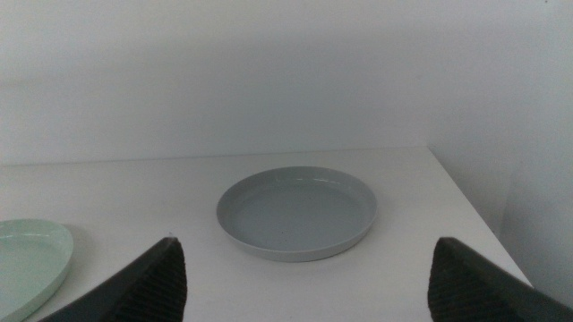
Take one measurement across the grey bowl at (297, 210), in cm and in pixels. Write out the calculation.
True size ≈ 18.2 cm
Opposite edges: (218, 214), (375, 214)
Size in pixels = 375 - 218 = 157 px
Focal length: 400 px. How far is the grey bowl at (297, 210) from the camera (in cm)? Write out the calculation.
Depth = focal length × true size / size in pixels = 400 × 18.2 / 157 = 46.4 cm
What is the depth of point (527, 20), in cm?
56.5
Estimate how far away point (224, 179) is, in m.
0.59
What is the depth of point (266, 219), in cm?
47.6
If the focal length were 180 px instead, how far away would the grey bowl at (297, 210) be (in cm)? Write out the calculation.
Depth = focal length × true size / size in pixels = 180 × 18.2 / 157 = 20.9 cm
